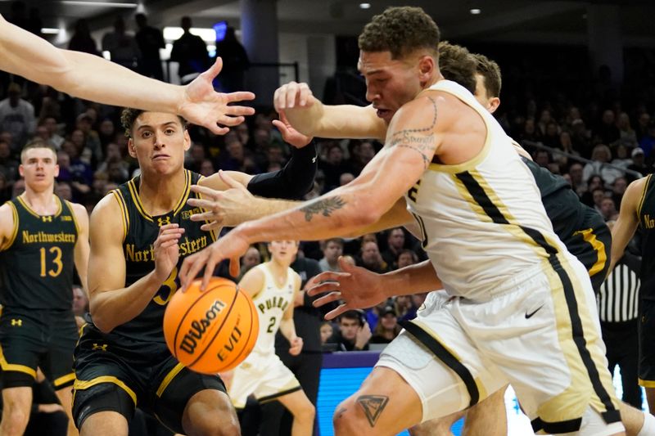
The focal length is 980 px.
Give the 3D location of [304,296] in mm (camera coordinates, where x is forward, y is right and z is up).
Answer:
(8227, -197, -662)

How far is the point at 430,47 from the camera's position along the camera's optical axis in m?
3.84

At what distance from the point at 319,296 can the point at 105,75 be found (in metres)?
4.80

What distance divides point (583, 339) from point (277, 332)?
16.0 ft

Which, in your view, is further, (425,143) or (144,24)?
(144,24)

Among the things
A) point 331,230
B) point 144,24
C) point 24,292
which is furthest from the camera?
point 144,24

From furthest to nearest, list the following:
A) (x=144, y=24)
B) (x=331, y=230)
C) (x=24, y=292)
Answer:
(x=144, y=24) > (x=24, y=292) > (x=331, y=230)

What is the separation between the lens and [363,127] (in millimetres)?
4574

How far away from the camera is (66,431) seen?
8305 mm

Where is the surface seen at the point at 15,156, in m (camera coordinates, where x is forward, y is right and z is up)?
(12.07, -3.85, 0.76)

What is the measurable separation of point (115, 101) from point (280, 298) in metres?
4.36

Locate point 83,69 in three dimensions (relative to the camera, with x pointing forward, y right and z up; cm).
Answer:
(373, -93, 57)

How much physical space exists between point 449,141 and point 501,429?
184 cm

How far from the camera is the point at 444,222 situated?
3764mm

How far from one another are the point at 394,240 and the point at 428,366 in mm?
8065

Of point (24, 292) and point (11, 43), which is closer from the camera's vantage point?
point (11, 43)

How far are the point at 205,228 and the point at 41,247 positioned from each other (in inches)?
163

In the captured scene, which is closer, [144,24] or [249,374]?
[249,374]

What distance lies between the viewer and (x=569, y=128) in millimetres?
17609

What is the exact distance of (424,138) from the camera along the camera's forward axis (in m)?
3.56

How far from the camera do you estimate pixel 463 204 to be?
146 inches

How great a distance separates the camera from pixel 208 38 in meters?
21.7

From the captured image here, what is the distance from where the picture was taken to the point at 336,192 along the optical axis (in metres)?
3.53
